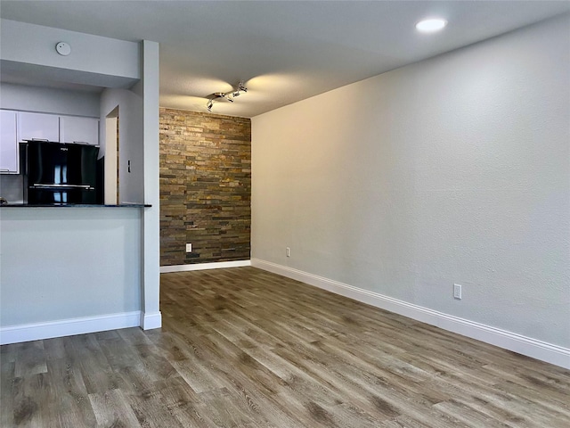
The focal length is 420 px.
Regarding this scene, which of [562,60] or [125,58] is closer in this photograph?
[562,60]

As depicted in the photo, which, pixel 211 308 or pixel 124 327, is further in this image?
pixel 211 308

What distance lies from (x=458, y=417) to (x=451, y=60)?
281 cm

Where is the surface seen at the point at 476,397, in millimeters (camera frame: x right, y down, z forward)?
(1084, 1038, 2373)

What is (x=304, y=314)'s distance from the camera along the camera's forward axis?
4.07 m

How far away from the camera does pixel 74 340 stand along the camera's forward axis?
328 centimetres

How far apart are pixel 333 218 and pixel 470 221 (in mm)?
1866

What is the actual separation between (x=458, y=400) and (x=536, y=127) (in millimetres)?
1955

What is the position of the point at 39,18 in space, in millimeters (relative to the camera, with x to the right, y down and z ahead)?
(-1775, -1415, 3027)

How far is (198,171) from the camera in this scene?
20.9 ft

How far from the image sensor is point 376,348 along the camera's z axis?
10.4 ft

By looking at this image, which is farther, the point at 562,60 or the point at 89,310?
the point at 89,310

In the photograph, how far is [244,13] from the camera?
2859mm

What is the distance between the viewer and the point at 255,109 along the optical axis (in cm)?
613

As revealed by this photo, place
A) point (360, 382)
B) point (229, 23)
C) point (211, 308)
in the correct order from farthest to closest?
point (211, 308)
point (229, 23)
point (360, 382)

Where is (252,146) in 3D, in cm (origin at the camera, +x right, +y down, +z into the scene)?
(-53, -110, 682)

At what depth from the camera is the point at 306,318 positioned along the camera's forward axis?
3922 mm

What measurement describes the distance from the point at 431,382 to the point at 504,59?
2.41 meters

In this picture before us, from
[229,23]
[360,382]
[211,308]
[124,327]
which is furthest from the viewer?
[211,308]

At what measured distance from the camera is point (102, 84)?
376 cm

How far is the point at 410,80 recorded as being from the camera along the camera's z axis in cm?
399

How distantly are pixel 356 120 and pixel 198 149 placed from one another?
8.95ft

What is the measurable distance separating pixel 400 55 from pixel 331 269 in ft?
8.29
